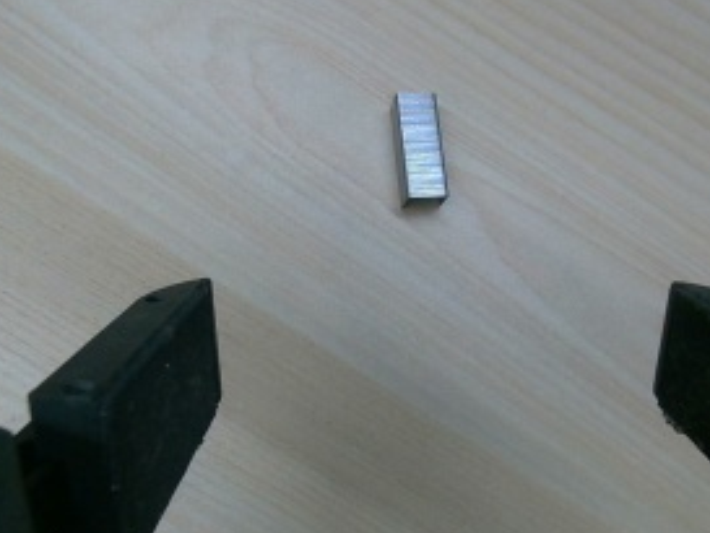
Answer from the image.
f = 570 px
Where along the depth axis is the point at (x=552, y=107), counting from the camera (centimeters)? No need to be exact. 19
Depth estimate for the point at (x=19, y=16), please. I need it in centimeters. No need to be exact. 17
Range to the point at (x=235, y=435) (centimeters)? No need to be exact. 15
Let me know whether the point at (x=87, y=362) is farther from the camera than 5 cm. Yep
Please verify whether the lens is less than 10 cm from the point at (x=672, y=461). Nope
